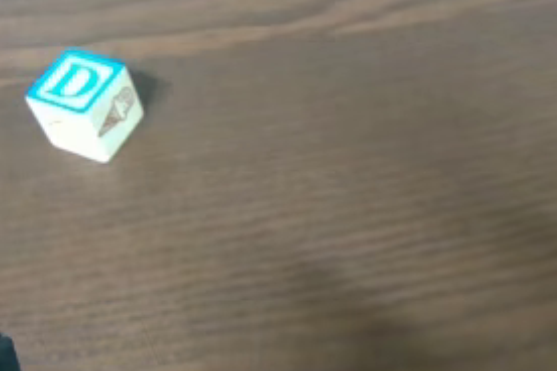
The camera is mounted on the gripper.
Is the breadth of the block @ (81,97) smaller than 0.8 inches?
A. Yes
B. No
Answer:
B
